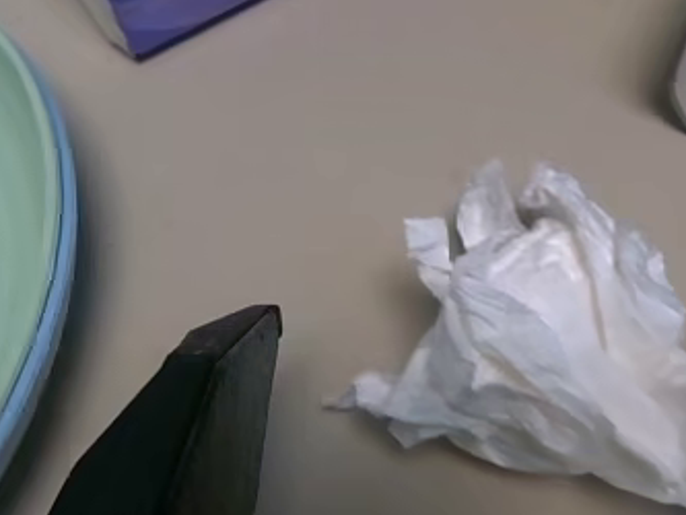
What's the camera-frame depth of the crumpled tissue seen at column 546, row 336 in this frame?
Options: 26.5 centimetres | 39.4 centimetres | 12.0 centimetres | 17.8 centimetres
12.0 centimetres
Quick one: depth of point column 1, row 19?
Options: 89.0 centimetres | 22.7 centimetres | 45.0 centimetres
22.7 centimetres
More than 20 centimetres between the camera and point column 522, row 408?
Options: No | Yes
No
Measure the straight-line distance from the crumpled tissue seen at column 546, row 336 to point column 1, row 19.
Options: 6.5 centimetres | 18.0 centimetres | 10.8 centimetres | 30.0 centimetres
18.0 centimetres
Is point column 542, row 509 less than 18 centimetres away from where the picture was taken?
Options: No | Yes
Yes
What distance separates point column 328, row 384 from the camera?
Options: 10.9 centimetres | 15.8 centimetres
15.8 centimetres
